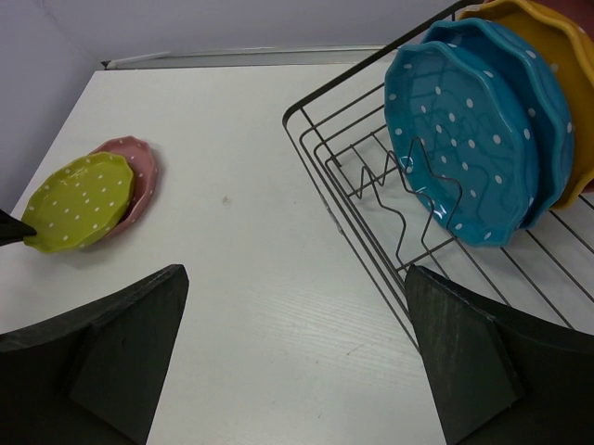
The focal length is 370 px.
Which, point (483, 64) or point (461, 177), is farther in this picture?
point (461, 177)

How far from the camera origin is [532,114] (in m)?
0.26

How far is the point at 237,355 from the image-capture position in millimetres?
427

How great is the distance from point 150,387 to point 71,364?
45 mm

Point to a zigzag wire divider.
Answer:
(399, 185)

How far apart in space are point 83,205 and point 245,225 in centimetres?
29.4

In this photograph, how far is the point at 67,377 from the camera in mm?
75

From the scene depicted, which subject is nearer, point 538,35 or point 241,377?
point 538,35

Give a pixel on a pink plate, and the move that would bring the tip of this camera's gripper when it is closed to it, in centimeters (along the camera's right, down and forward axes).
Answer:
(141, 167), offset (-25.1, -10.9, 45.1)

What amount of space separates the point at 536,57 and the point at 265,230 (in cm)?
33.7

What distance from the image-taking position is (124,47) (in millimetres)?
780

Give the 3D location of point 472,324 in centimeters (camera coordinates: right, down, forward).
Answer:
(4.4, 2.5, 9.0)

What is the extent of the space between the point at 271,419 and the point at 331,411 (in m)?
0.07

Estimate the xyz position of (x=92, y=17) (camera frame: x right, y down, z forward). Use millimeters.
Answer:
(-402, -407, 720)

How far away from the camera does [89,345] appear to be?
8.2cm

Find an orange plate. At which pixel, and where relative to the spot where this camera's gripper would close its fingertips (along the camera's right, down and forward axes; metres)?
[557,37], offset (0.183, -0.149, 0.102)

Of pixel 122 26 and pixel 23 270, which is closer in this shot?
pixel 23 270

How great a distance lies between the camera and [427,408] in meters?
0.34

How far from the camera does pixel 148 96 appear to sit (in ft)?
2.31

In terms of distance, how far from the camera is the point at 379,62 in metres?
0.54
